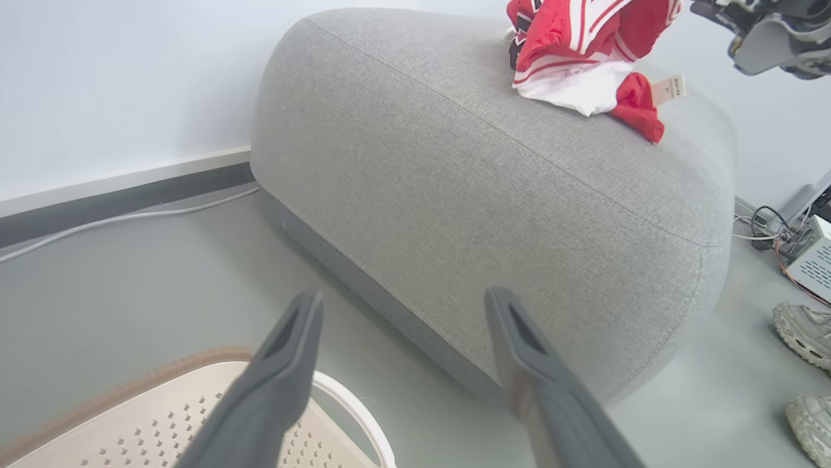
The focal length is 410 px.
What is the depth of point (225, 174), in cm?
68.4
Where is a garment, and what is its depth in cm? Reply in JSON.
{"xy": [594, 12], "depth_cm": 34.0}
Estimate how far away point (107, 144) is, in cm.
51.4
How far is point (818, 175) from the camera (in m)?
1.163
